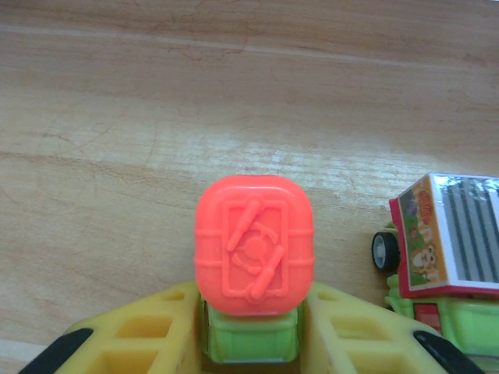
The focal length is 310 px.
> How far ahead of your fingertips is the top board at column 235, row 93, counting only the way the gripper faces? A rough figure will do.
Estimated 0.07 metres.
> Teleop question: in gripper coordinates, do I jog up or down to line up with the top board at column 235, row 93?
Move the gripper up.
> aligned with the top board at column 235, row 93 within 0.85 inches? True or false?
false
